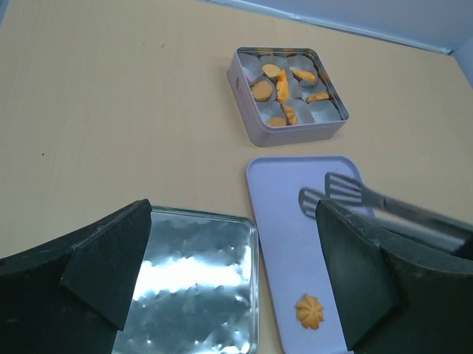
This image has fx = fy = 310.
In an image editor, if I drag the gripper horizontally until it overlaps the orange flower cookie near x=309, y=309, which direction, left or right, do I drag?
Right.

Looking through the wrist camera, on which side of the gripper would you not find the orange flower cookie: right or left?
Left.

